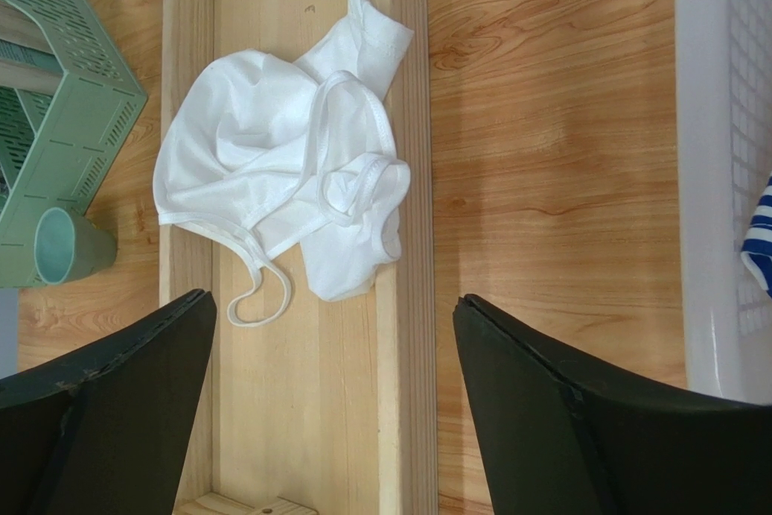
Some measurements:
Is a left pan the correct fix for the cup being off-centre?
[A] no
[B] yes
[B] yes
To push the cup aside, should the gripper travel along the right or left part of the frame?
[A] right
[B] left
[B] left
